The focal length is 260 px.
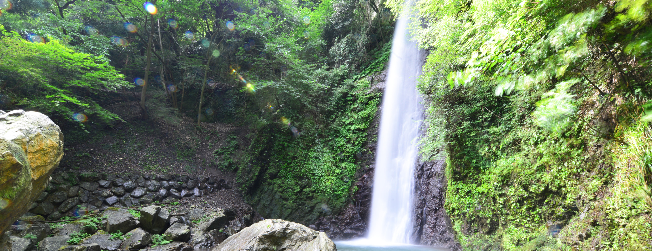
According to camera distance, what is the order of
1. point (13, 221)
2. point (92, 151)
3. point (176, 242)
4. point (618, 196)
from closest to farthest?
point (618, 196), point (13, 221), point (176, 242), point (92, 151)

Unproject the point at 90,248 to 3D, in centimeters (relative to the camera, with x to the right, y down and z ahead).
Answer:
(-505, 262, 556)

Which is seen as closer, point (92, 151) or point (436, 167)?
point (436, 167)

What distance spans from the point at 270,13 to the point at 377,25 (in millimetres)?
5895

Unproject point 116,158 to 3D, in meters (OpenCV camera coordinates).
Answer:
(-7.67, 1.20, 9.50)

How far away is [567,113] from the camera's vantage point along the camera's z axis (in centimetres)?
310

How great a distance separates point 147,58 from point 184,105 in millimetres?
3706

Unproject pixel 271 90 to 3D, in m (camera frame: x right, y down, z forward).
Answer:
(-2.67, -1.72, 12.65)

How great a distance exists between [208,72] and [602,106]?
15989mm

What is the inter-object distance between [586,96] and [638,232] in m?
1.79

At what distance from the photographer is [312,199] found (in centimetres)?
1005

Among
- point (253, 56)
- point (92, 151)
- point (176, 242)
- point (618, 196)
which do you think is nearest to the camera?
point (618, 196)

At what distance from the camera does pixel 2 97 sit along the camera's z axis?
7.94 meters

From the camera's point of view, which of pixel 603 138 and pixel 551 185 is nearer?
pixel 603 138

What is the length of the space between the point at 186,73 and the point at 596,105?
52.0 ft

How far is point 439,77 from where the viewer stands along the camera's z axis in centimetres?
659

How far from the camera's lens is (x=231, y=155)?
12.1 meters

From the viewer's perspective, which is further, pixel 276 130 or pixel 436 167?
pixel 276 130

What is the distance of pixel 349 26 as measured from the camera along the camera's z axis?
571 inches

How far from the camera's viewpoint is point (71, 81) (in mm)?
8320

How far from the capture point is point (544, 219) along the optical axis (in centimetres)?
429

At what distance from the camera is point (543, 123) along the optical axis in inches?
130

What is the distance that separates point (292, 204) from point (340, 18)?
34.1 ft
